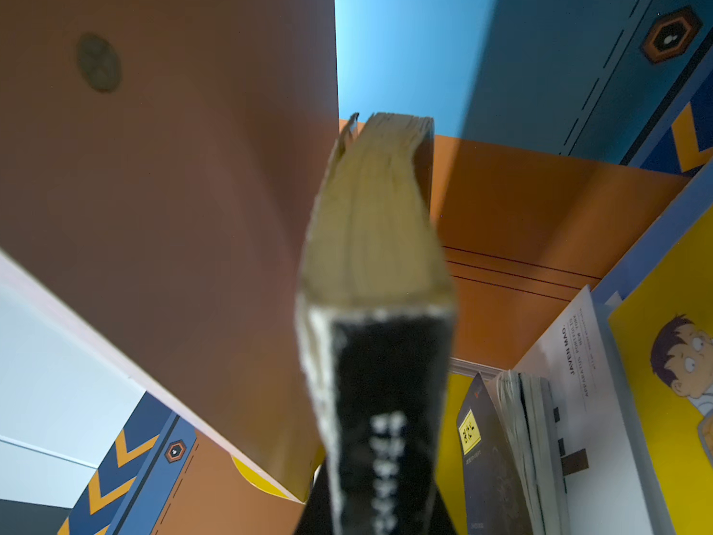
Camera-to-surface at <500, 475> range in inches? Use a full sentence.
The distance between the lens and the surface at <500, 475> is 11.6 in.
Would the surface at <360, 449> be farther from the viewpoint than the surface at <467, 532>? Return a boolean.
False
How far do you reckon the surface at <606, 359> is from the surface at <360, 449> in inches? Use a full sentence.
Measured point to point, the surface at <606, 359> and the surface at <360, 449> are 9.9 in apart.
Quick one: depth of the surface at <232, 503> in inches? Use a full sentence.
The camera's distance to the surface at <232, 503> comes out to 28.6 in.
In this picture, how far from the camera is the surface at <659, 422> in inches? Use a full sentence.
Measured from the camera, the surface at <659, 422> is 7.1 in away.
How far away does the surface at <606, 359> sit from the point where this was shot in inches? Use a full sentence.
The scene depth at the surface at <606, 359> is 8.7 in.
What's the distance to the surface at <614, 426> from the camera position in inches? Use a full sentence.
From the lens, the surface at <614, 426> is about 8.1 in away.
